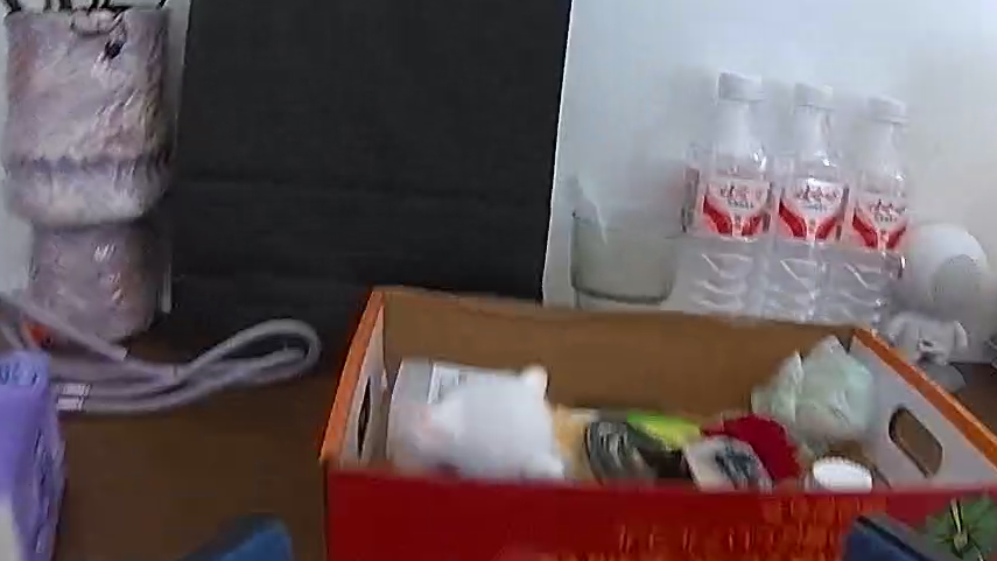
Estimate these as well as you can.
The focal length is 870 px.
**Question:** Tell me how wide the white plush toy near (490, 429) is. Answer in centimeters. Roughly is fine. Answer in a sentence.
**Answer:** The physical width of the white plush toy near (490, 429) comes out to 6 centimeters.

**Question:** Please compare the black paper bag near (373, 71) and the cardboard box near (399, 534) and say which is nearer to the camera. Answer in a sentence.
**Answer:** Between the black paper bag near (373, 71) and the cardboard box near (399, 534), the one more in the foreground is the cardboard box.

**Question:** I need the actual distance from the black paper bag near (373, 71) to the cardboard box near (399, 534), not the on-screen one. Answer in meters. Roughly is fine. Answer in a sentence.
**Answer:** The estimated distance from the cardboard box near (399, 534) to the black paper bag near (373, 71) is 0.31 meters.

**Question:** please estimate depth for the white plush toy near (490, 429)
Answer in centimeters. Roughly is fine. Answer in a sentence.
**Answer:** The white plush toy near (490, 429) appears at a camera distance of 33 centimeters.

